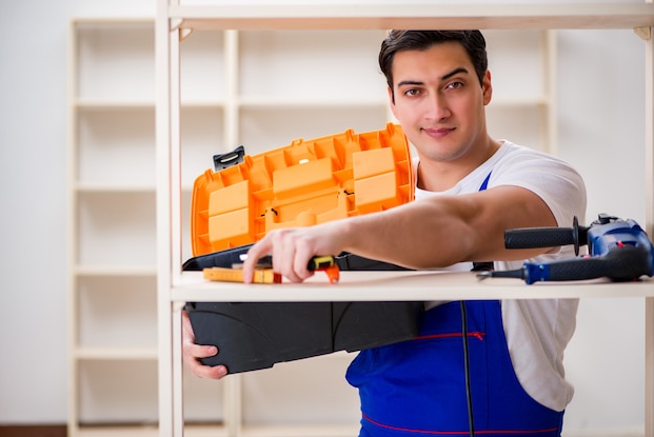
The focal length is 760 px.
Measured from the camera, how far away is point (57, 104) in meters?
4.02

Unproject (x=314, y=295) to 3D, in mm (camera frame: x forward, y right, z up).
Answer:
(957, -16, -96)

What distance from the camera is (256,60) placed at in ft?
13.2

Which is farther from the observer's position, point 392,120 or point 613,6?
point 392,120

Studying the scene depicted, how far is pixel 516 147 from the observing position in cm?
161

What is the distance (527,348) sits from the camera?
1.36m

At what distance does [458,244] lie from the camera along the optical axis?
112cm

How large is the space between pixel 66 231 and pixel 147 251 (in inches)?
17.2

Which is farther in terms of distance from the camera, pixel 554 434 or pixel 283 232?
pixel 554 434

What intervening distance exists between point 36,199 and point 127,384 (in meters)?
1.09

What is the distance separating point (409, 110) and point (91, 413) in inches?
121

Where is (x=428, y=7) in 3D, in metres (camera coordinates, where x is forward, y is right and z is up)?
(1.02, 0.14, 0.28)

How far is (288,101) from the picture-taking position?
372 centimetres

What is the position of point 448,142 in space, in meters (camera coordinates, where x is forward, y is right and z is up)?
(1.59, 0.25, 0.16)

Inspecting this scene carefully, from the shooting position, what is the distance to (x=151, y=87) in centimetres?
401

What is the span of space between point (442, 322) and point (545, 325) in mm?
184

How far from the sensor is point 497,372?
4.51 ft

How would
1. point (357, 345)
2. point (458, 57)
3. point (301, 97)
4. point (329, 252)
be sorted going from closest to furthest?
point (329, 252), point (357, 345), point (458, 57), point (301, 97)

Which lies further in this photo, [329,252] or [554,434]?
[554,434]

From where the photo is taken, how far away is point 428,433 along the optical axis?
1.40 m

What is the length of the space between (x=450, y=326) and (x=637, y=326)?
2954mm

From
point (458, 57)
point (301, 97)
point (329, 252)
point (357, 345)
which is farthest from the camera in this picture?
point (301, 97)

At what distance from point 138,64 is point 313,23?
315cm
